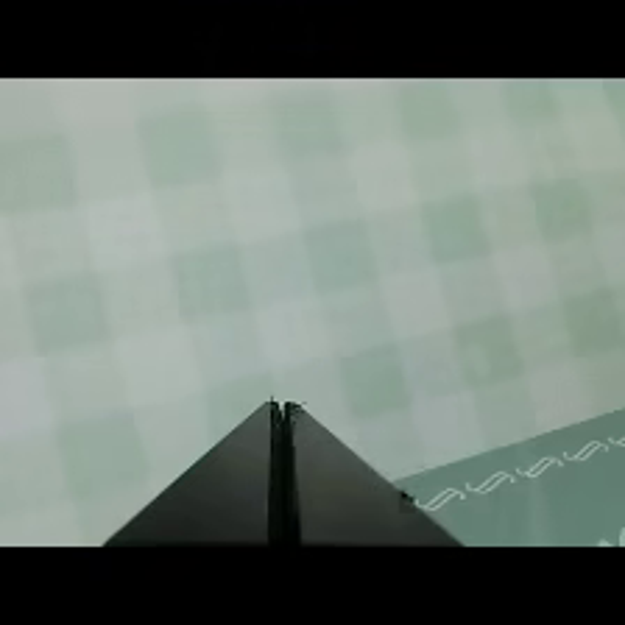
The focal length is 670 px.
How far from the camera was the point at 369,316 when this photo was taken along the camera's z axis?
391 millimetres

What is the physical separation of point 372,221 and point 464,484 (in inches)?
6.47

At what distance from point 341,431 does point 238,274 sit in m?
0.10

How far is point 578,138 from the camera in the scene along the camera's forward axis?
0.45 metres

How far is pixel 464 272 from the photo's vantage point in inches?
16.20

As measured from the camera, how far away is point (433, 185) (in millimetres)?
414

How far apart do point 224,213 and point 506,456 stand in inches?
8.70

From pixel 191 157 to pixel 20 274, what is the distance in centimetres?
11.1

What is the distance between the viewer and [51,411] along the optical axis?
34.0cm

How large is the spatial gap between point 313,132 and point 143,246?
0.12 meters

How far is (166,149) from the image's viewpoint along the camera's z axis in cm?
37.1

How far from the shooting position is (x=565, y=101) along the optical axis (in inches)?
17.63

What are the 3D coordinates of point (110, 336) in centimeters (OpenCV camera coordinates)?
(-9.5, 0.7, 35.2)

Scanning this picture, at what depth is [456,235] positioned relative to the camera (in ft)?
1.36

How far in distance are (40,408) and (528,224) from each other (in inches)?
12.25

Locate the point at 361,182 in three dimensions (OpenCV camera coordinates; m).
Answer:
(0.042, -0.084, 0.401)

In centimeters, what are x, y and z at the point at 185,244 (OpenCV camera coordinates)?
(-5.8, -4.4, 36.9)

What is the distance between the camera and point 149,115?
372 millimetres
